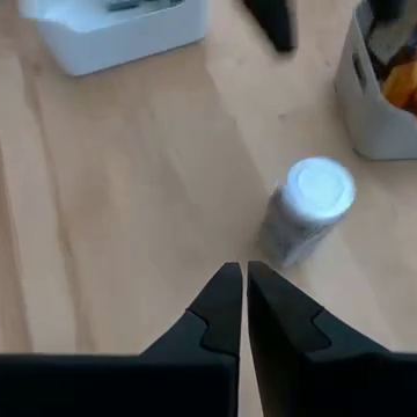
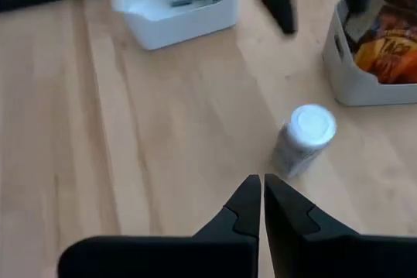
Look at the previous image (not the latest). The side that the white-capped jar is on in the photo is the right.
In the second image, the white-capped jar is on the right.
